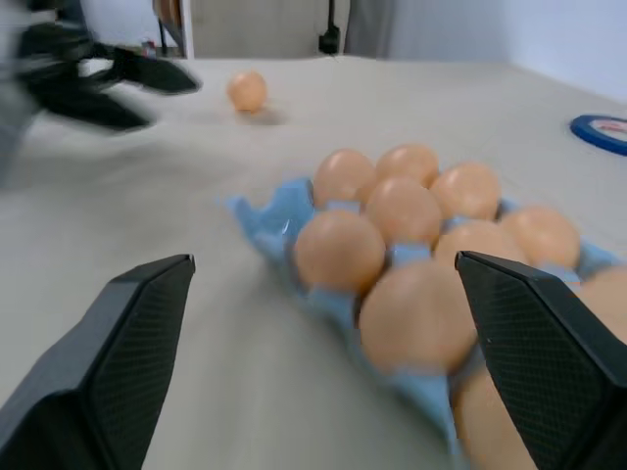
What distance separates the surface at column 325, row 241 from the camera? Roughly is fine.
17 centimeters

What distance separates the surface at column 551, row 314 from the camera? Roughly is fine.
7 centimeters

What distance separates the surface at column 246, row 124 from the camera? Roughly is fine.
40 centimeters

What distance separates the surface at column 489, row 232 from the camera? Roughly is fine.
19 centimeters

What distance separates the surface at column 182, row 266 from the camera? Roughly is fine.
10 centimeters

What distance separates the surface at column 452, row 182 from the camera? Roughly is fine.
23 centimeters

